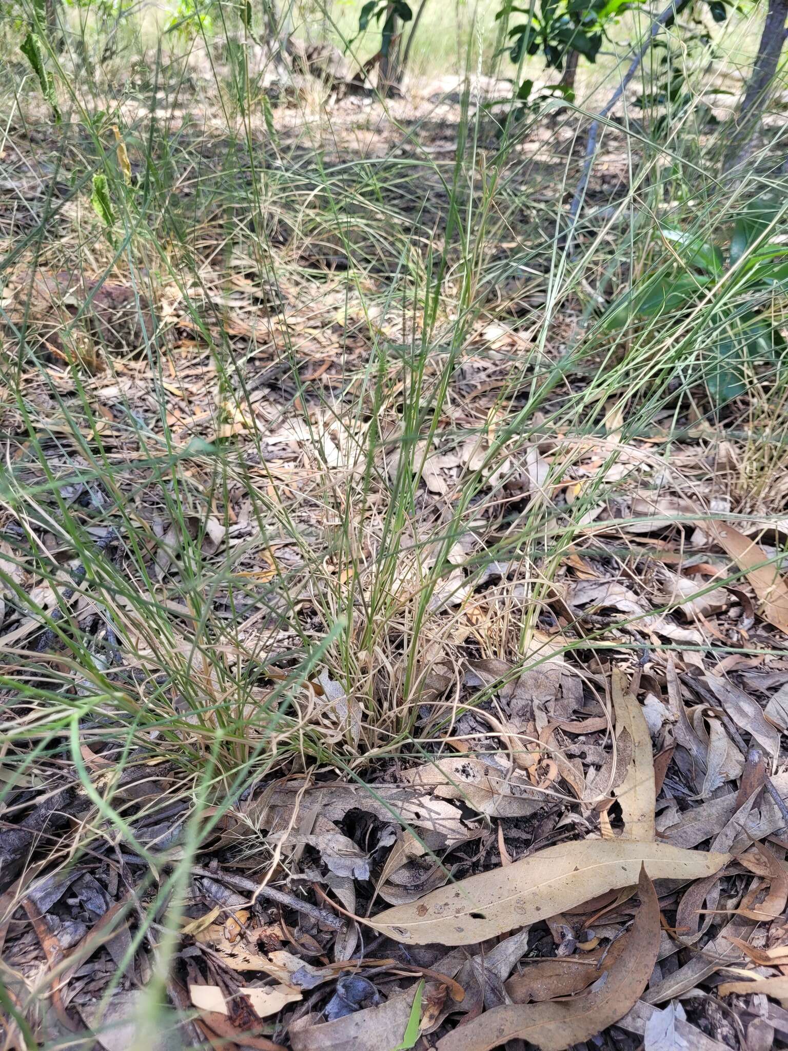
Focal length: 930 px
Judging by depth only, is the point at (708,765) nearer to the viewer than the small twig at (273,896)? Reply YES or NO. NO
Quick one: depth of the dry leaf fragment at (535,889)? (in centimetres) The z-distance from the camera to the dry leaf fragment at (535,889) is 36.7 centimetres.
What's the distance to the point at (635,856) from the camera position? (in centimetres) From where the picture was taken, the point at (635,856) is about 37.6 centimetres away.
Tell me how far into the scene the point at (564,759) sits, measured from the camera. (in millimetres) Along the camera's viewing axis, the point at (564,759) is 408 millimetres out.
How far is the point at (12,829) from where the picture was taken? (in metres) The point at (12,829) appears at a camera distance of 0.372 metres.
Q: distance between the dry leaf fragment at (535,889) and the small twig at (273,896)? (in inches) The direct distance between the dry leaf fragment at (535,889) and the small twig at (273,896) works out to 4.0 inches.
